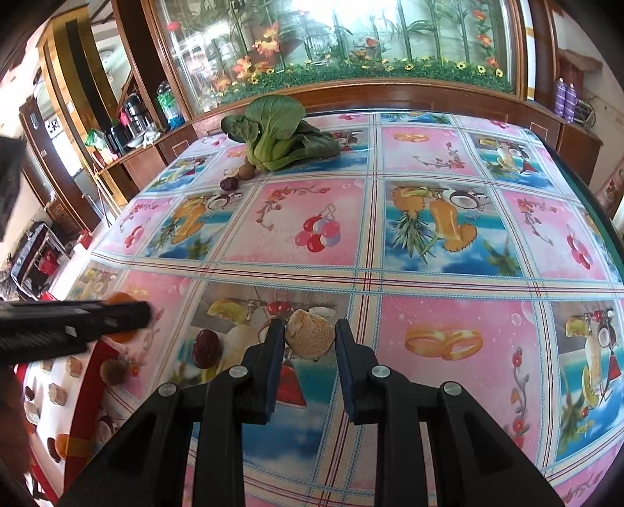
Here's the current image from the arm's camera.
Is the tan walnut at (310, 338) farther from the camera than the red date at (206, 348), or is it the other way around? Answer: It would be the red date.
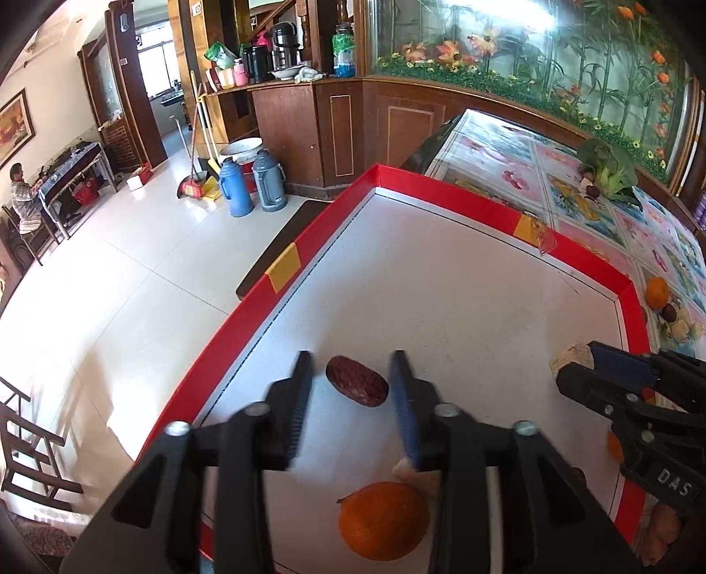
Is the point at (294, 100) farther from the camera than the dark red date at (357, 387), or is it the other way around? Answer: It would be the point at (294, 100).
